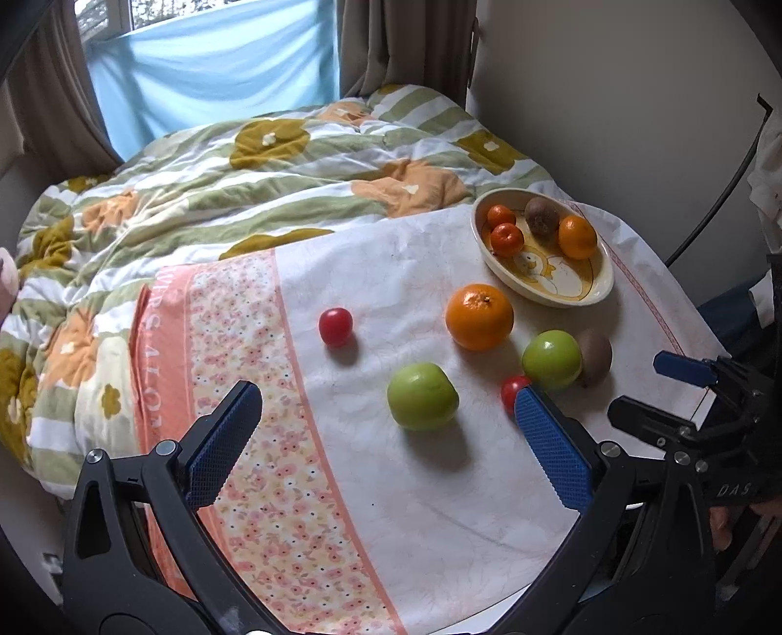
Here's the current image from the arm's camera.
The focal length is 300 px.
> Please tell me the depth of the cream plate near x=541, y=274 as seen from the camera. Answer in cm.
32.2 centimeters
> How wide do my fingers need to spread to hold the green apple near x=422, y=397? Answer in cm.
4.7 centimeters
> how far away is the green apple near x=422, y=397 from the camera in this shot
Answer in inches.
7.7 inches
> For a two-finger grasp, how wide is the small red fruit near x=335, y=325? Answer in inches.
1.1 inches
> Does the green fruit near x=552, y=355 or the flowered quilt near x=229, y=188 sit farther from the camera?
the flowered quilt
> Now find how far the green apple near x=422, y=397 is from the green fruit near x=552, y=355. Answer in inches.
4.6 inches
